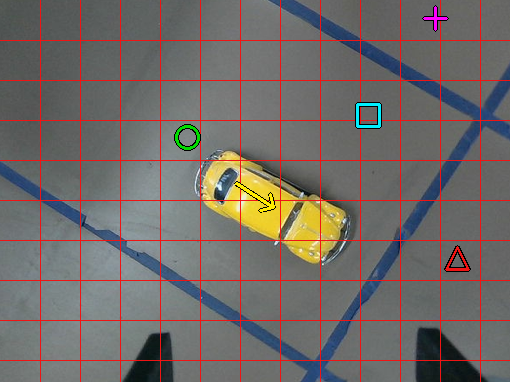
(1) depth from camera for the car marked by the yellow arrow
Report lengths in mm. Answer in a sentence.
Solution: It's about 289 millimetres away.
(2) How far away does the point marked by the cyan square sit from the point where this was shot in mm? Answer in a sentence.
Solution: I'd estimate 311 millimetres.
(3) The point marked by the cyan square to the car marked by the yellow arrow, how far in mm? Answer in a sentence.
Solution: They're about 105 millimetres apart.
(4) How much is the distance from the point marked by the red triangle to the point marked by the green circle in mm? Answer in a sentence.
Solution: They're about 234 millimetres apart.
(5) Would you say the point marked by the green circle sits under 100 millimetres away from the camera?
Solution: No
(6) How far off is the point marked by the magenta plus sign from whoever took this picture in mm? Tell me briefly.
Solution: Roughly 299 millimetres.
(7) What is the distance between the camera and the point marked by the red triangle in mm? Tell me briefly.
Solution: 310 millimetres.
